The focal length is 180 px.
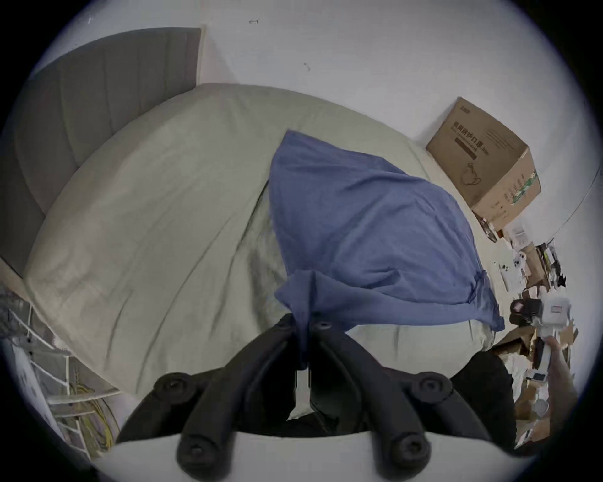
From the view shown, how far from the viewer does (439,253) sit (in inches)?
11.71

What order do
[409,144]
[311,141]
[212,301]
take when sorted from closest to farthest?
[212,301], [311,141], [409,144]

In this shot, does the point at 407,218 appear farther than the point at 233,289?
Yes

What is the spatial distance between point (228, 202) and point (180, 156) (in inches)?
6.74

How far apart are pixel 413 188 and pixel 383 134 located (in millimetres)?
467

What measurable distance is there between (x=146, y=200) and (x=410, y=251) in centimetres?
43.6

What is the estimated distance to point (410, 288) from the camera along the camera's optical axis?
0.229 m

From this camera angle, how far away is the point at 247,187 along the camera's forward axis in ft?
0.848

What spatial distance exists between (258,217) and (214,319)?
0.139 meters

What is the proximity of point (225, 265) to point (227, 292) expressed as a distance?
0.103ft

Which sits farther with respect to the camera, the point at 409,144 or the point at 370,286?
the point at 409,144

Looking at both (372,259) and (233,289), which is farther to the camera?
(372,259)

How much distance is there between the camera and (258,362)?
0.060m

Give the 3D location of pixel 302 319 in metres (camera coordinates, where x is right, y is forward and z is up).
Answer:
(0.000, 0.099, -0.046)

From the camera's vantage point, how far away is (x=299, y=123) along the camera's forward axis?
45.5cm

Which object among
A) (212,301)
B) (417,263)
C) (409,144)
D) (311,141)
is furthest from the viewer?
(409,144)

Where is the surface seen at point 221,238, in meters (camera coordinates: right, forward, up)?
(-0.097, 0.203, 0.003)

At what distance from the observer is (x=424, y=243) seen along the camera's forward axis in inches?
11.89

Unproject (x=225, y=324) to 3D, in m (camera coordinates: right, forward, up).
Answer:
(-0.076, 0.155, -0.082)

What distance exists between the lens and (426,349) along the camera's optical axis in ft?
0.621

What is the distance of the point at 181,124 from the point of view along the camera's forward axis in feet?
1.085

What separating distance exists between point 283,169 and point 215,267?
20.4 centimetres

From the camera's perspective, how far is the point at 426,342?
195 mm
